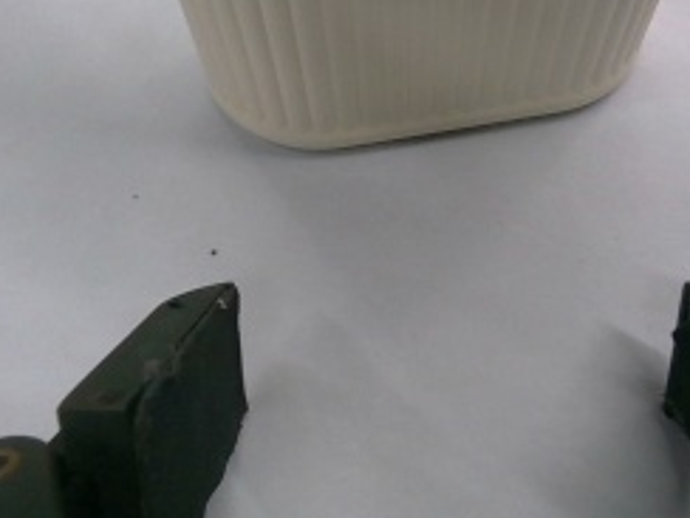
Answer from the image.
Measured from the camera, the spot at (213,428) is 7.9 centimetres away.
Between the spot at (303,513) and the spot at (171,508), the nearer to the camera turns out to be the spot at (171,508).
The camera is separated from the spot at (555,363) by 10.4 centimetres.
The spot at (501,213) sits 12.2 centimetres from the camera.
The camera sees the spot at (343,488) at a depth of 9.7 centimetres.
